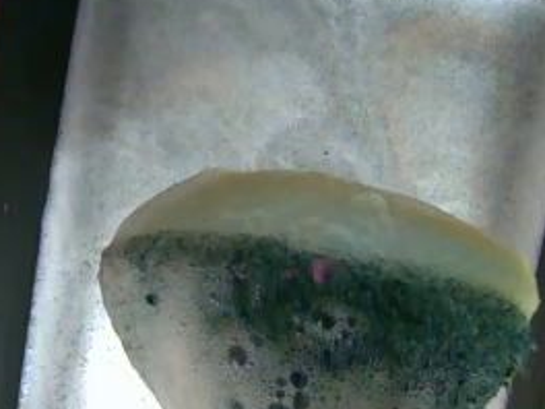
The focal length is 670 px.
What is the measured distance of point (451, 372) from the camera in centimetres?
7.2

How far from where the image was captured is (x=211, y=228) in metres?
0.078

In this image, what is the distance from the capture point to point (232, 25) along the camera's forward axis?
239 mm

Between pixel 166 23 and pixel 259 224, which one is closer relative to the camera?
pixel 259 224

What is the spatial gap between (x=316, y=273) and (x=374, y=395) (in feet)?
0.048

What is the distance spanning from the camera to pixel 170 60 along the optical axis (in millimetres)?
243

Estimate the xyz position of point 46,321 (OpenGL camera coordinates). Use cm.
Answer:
(-8.3, -4.3, -25.1)

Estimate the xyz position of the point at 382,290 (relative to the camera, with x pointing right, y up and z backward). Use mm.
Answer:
(12, -9, -69)

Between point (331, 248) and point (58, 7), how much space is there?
0.201 metres

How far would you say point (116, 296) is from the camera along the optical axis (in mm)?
86

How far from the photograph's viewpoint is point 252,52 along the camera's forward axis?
9.35 inches

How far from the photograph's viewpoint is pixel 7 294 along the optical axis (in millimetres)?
246

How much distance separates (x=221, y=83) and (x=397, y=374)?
182 mm

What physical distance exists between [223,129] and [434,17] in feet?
0.265

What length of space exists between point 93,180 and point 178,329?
179 mm

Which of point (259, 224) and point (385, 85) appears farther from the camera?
point (385, 85)

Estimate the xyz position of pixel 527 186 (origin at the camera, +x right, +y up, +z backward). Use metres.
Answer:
(0.086, 0.006, -0.221)

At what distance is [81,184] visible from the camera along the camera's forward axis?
0.248 meters

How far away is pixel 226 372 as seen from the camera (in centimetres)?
7.4

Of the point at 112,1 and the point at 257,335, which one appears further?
the point at 112,1
